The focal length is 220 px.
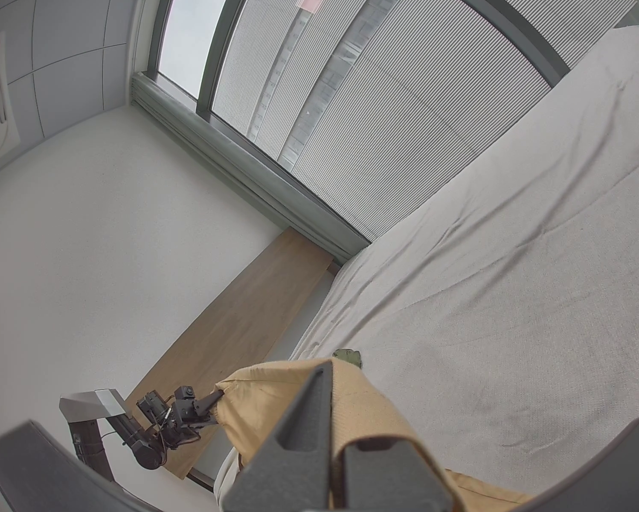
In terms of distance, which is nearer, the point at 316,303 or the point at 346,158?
the point at 346,158

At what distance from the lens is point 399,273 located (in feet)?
2.28

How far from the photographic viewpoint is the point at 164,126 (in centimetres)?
145.1

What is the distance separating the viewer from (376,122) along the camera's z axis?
0.99 m

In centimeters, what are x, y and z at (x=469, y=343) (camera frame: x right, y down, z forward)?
(23.3, 13.8, 28.8)

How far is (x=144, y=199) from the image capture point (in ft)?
3.89

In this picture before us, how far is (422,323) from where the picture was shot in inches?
16.72

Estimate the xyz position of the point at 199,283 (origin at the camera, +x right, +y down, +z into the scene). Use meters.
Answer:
(-0.665, 0.155, 1.143)

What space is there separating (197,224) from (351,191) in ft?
3.24

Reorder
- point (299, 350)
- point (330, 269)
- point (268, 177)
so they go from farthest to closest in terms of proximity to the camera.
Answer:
point (330, 269) → point (268, 177) → point (299, 350)

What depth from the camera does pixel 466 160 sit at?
2.844 ft

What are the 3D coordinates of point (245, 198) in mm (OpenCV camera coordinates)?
(-556, -420, 1577)

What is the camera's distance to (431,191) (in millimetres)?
1050

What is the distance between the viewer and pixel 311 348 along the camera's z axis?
889 millimetres

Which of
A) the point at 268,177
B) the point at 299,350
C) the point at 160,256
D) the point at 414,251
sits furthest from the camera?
the point at 268,177

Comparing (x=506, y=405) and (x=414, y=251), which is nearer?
(x=506, y=405)

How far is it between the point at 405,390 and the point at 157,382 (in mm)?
1026

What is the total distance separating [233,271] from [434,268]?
1110mm

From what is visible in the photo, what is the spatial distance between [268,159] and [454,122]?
1.18 meters

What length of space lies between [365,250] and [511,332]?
43.60 inches

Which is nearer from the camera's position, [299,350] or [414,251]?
[414,251]

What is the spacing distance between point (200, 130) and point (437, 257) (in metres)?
1.62

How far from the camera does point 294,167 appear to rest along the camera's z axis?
55.73 inches
